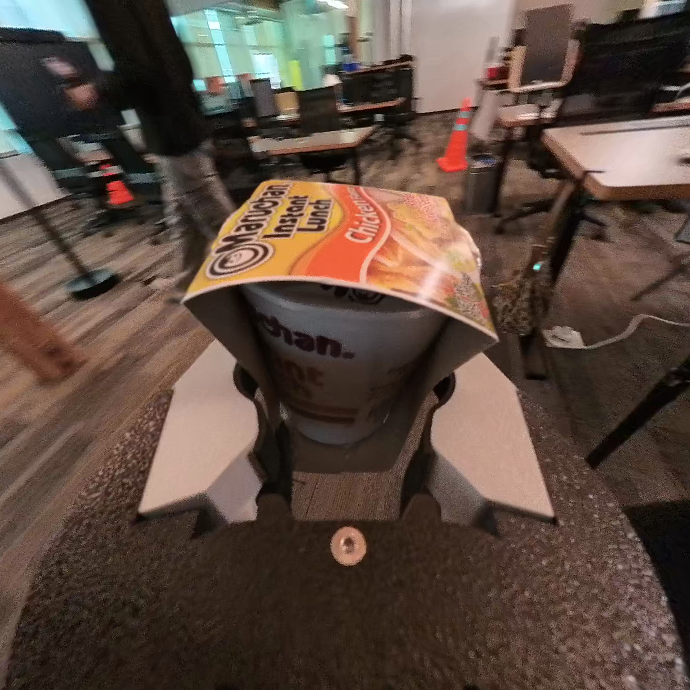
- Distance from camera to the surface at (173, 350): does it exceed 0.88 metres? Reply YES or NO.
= YES.
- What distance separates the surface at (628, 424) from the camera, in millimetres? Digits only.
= 627
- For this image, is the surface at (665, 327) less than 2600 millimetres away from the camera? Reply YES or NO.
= YES.
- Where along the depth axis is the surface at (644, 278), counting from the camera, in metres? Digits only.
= 1.66
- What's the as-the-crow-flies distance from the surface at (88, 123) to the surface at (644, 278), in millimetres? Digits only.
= 6792
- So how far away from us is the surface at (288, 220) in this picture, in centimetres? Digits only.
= 9
